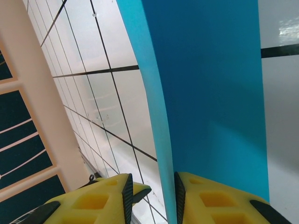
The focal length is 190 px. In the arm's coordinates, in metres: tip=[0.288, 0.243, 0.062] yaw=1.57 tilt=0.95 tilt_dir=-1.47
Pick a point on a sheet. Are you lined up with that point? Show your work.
Sheet: at (210, 93)
Spot straight below the gripper: (208, 148)
Offset right in the image ≈ -0.005 m
Offset up in the image ≈ 0.035 m
Image right, in the arm's axes = (cos(yaw), sin(yaw)) = (cos(1.57), sin(1.57)) = (0.001, 1.000)
Image up, in the arm's axes = (-sin(yaw), cos(yaw)) = (-1.000, 0.001)
Move = offset right × image right + offset up × image up = -0.005 × (0.001, 1.000) + 0.035 × (-1.000, 0.001) = (-0.035, -0.005) m
New position = tip + move = (0.288, 0.243) + (-0.035, -0.005) = (0.253, 0.238) m
Length of the move = √((-0.035)² + (-0.005)²) = 0.035 m
Lined up (within 0.02 m)? 0.035 ≥ 0.02, so no
